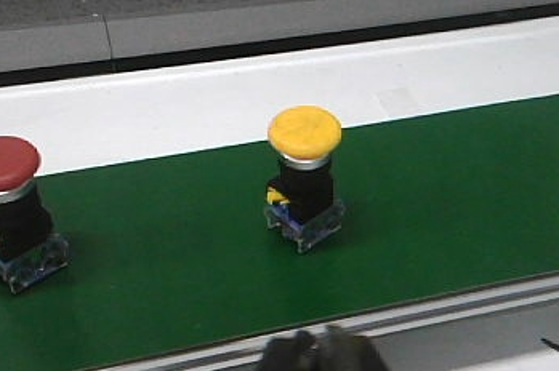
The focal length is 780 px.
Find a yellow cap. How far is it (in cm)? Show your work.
Pixel: (303, 131)
Endpoints: (268, 132), (340, 132)
Size in the image = 340 - 268 = 72 px
True size: about 3.6 cm
Depth = focal length * true size / size in the image = 780 * 3.6 / 72 = 39.0 cm
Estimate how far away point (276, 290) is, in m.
0.414
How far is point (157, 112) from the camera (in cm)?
63.4
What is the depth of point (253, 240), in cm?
44.0
